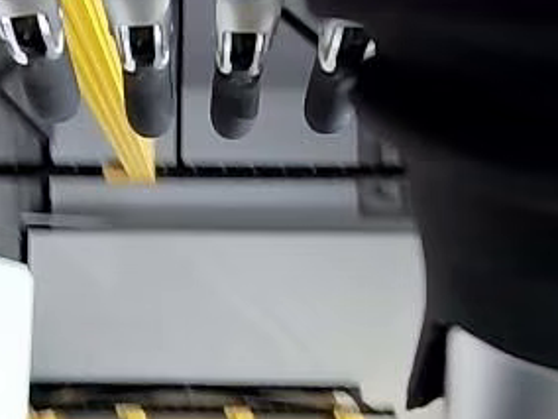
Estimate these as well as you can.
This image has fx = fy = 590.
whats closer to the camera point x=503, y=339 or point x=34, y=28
point x=503, y=339
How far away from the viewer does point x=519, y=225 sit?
6 centimeters
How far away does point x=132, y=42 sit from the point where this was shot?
14 centimeters
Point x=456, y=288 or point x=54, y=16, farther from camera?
point x=54, y=16
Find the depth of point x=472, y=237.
6 centimeters
